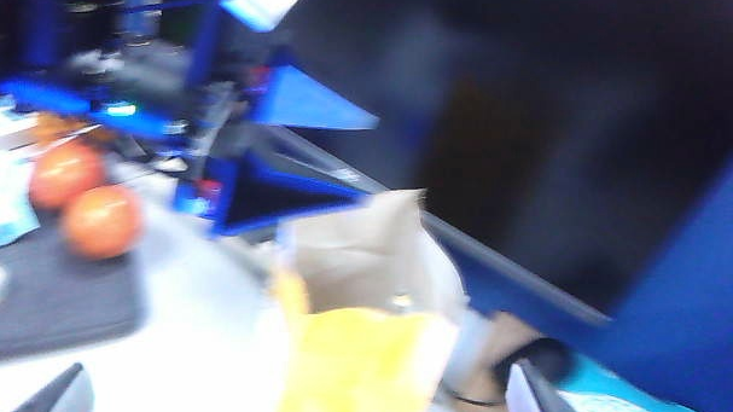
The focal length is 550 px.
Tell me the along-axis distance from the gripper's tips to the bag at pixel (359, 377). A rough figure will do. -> 16 centimeters
